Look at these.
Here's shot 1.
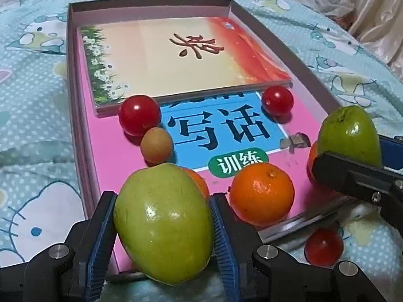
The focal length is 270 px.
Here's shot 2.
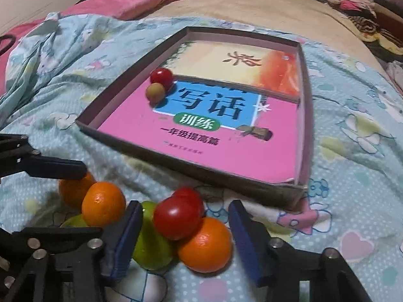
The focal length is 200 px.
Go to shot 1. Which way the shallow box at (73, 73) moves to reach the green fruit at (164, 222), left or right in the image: right.
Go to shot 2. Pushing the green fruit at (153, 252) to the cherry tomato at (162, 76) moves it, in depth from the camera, farther
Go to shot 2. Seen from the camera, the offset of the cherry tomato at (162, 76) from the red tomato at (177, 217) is 2cm to the left, 14cm up and 12cm forward.
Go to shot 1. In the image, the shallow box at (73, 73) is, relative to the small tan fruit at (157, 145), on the left.
